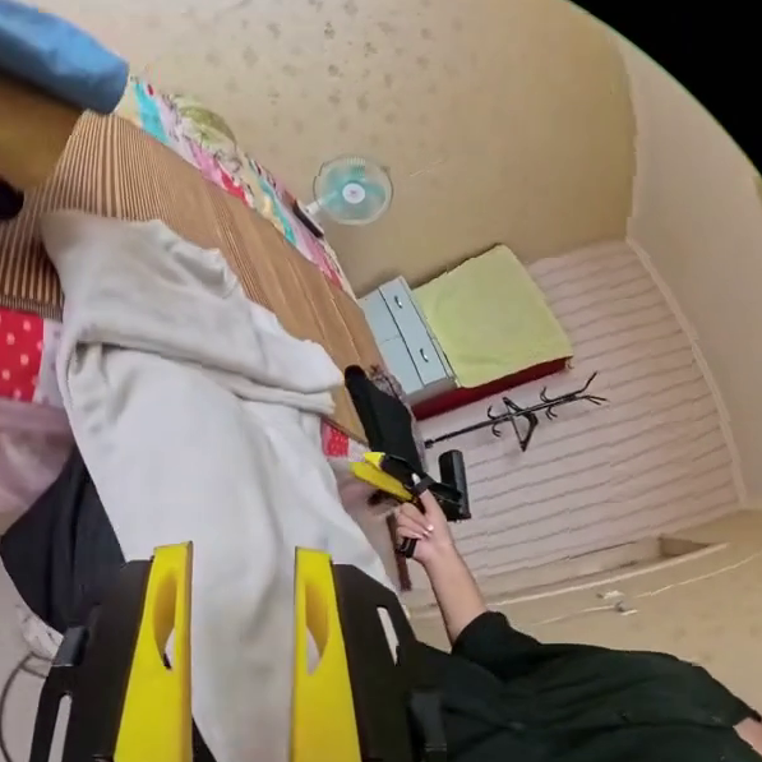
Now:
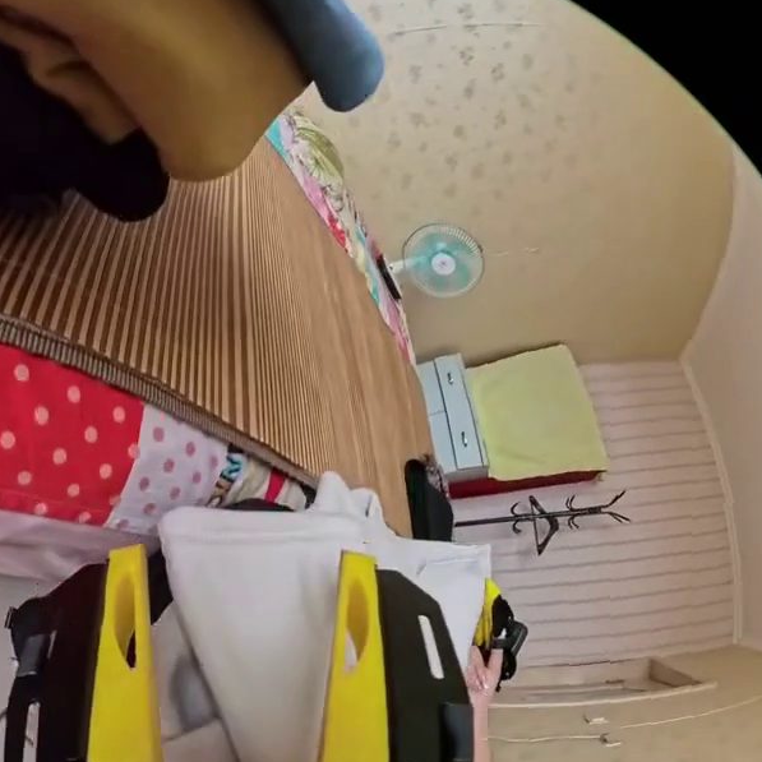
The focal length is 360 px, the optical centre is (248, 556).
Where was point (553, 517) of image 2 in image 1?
[530, 412]
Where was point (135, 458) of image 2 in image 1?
[42, 350]
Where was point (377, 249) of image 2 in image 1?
[289, 196]
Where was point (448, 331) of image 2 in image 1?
[384, 257]
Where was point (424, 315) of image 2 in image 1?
[355, 247]
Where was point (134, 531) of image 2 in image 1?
[55, 406]
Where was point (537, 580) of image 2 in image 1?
[529, 478]
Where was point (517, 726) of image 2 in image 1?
[528, 614]
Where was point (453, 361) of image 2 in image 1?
[397, 285]
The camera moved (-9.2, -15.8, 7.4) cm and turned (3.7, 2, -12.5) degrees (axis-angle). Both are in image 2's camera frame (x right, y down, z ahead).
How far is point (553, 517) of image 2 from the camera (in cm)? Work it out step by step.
Same point in image 1: (530, 412)
Lens distortion: too large to triangulate
Depth ≈ 204.7 cm
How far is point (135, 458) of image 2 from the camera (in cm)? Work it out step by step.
Same point in image 1: (42, 350)
Lens distortion: too large to triangulate
Depth ≈ 21.4 cm
